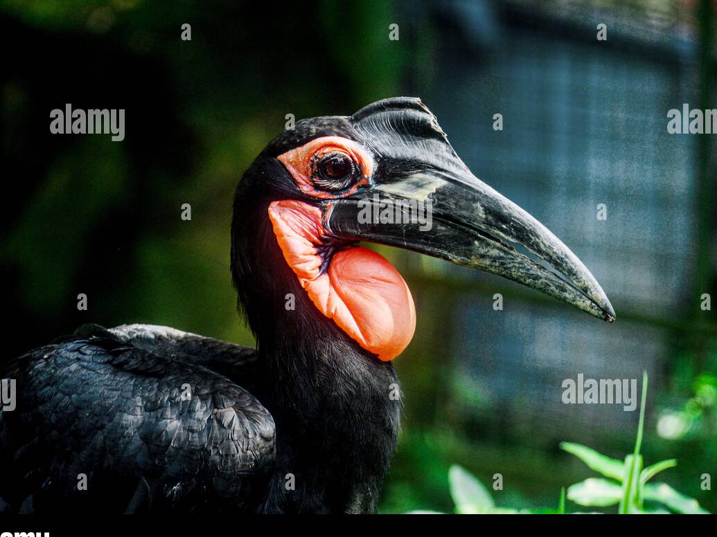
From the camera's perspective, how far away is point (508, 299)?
474 cm

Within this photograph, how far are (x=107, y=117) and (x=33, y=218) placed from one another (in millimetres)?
565

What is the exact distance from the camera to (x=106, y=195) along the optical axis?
445 centimetres

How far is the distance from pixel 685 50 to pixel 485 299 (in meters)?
1.57

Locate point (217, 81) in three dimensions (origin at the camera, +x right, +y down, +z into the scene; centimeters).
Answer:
(-65, -87, 442)

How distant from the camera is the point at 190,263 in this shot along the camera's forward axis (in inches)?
176

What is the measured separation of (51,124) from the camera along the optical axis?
14.4 ft

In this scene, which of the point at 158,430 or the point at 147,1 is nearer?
the point at 158,430

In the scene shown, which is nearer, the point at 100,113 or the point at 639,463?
the point at 639,463

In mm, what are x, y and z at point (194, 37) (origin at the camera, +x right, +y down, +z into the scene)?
(-761, -1074, 4421)

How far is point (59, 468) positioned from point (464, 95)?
313cm

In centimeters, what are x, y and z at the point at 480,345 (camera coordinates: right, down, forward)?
(62, 39, 485)

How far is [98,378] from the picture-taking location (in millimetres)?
2308

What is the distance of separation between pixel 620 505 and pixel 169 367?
1291 mm

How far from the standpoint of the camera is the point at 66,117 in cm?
435

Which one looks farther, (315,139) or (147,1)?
(147,1)

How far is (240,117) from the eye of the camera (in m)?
4.47

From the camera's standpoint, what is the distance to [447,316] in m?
4.81

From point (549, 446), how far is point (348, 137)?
9.34 feet

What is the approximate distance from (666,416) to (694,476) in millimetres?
606

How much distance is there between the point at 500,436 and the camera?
189 inches
